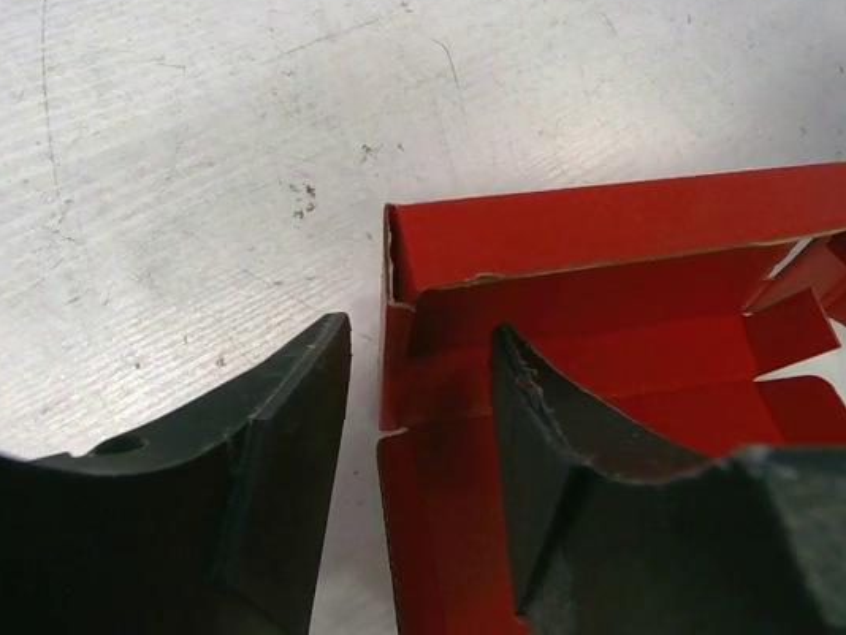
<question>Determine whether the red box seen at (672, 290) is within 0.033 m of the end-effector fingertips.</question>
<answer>no</answer>
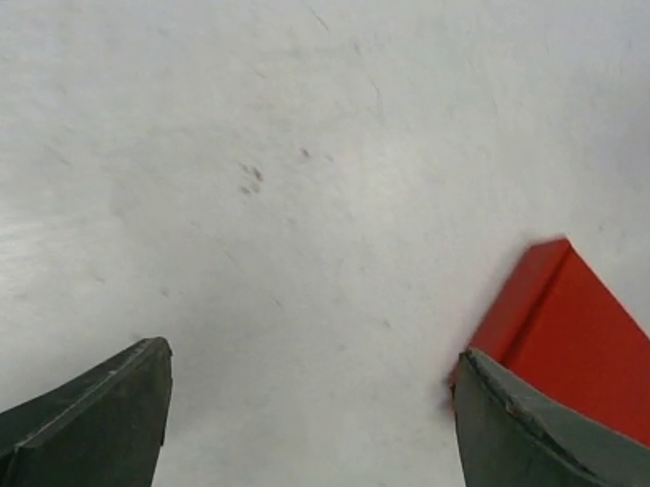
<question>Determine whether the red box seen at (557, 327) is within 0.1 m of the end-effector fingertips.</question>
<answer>no</answer>
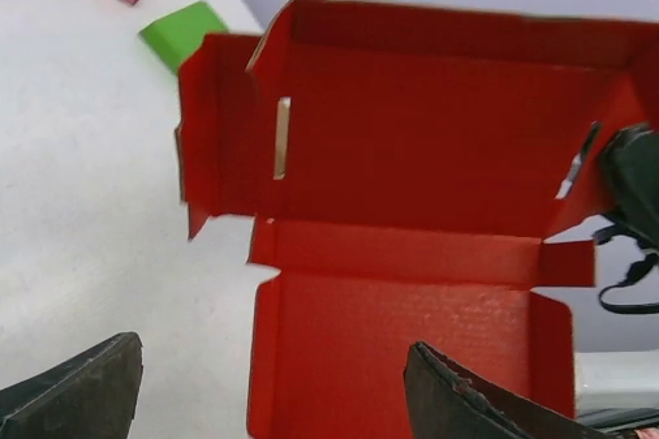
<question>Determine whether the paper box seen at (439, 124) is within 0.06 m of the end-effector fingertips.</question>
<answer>no</answer>
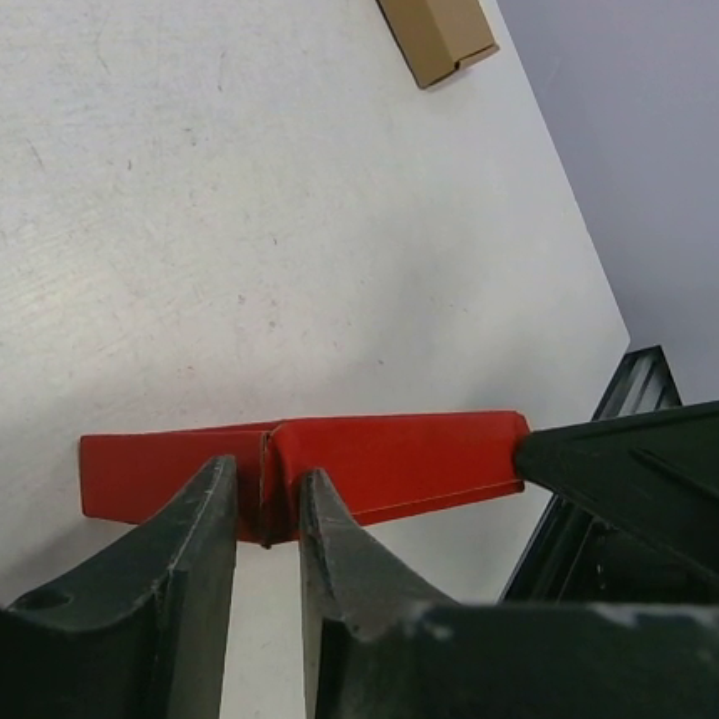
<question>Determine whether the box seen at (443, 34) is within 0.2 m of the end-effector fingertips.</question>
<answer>no</answer>
